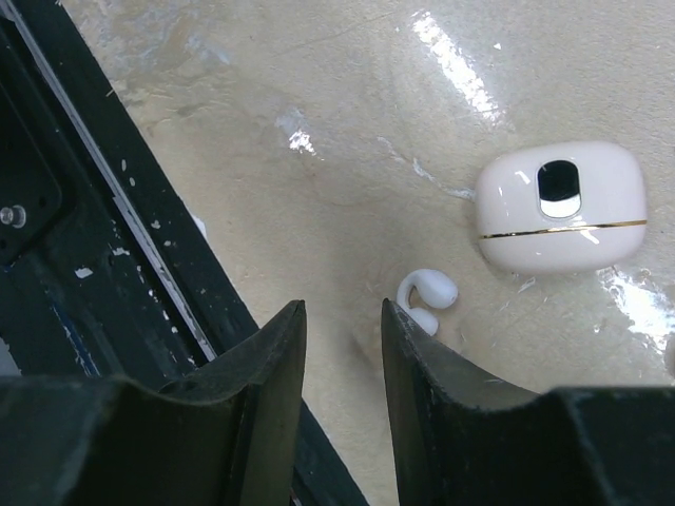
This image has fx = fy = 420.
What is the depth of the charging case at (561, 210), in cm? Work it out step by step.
Actual size ≈ 4.2 cm
Opposite edges: (555, 145), (567, 272)
Size in the image = √((567 − 555)² + (272 − 145)²) = 128 px
Distance from the camera = focal length × actual size ÷ size in the image = 420 × 4.2 ÷ 128 = 13.8 cm
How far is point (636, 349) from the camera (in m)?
0.150
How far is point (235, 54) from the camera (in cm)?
19.6
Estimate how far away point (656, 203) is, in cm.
14.6
